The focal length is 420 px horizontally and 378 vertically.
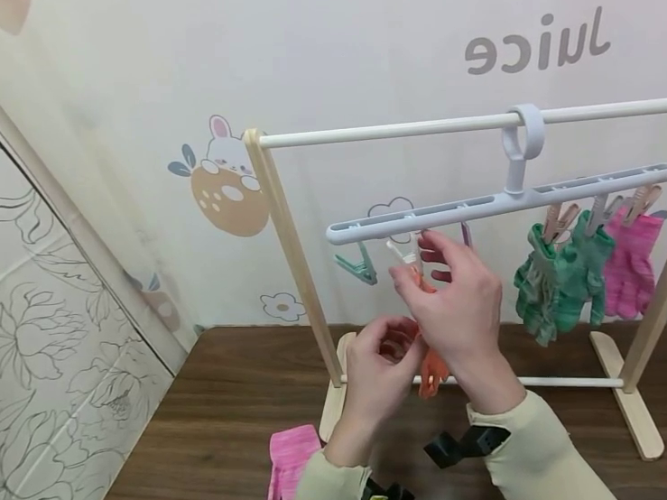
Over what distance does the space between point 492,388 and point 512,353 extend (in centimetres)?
34.9

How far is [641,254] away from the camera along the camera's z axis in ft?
1.536

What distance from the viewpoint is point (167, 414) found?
70.3 centimetres

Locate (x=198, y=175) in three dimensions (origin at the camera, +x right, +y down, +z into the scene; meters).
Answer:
(-0.195, -0.120, 0.642)

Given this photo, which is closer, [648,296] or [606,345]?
[648,296]

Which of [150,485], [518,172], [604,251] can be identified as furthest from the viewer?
[150,485]

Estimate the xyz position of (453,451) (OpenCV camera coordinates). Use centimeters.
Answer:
(10.3, 19.2, 34.4)

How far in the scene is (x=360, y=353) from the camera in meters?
0.423

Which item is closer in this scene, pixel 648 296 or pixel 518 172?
pixel 518 172

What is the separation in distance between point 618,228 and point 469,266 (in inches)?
10.32

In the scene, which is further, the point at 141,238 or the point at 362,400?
the point at 141,238

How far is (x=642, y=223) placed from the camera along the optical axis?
453 millimetres

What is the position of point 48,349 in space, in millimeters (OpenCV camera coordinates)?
(-336, 132, 529)

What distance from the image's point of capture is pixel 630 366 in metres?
0.531

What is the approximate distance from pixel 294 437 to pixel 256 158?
43.0 centimetres

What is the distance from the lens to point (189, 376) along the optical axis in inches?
30.03

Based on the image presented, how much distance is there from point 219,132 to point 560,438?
52.8 cm

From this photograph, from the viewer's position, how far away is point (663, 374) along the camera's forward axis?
0.566 meters

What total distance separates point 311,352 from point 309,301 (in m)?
0.260

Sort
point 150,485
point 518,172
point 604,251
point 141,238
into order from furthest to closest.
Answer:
1. point 141,238
2. point 150,485
3. point 604,251
4. point 518,172

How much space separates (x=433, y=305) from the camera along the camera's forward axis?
35.4cm

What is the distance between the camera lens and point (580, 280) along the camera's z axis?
497 millimetres

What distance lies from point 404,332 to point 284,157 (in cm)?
33.1
